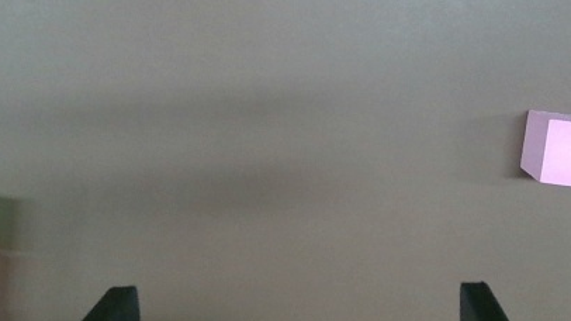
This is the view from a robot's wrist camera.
What is the separation between the fingertips and the pink block at (564, 147)?
Answer: 0.408 m.
